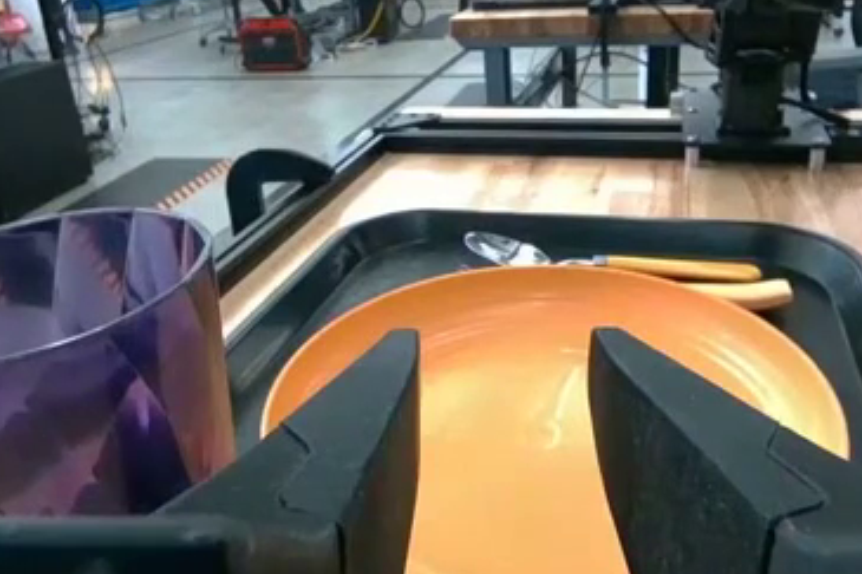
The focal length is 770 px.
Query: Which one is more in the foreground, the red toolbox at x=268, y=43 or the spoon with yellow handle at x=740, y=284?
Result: spoon with yellow handle
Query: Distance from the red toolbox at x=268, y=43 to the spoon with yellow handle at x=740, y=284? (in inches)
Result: 228.6
